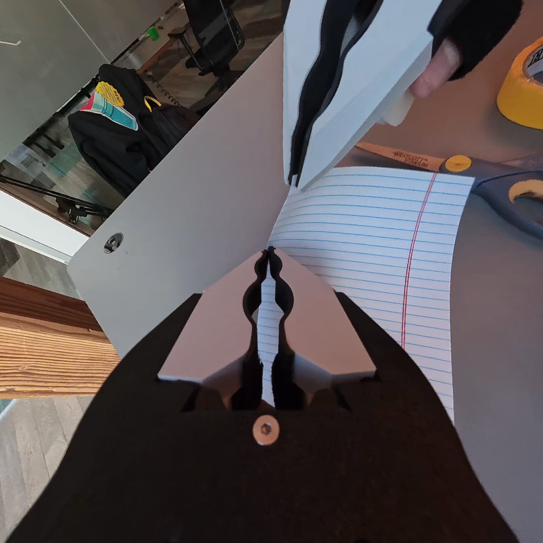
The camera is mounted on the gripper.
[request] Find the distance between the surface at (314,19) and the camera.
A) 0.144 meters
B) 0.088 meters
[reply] B)
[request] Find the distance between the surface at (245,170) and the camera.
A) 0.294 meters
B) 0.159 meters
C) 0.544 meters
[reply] A)
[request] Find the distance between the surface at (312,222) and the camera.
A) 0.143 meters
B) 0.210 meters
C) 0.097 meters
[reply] B)
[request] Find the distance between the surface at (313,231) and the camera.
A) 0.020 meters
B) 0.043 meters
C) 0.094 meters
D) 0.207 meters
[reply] D)
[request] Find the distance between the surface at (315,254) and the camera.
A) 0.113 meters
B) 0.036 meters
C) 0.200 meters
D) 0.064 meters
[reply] C)
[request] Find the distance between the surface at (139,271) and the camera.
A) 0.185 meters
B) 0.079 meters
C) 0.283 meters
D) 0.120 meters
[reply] C)
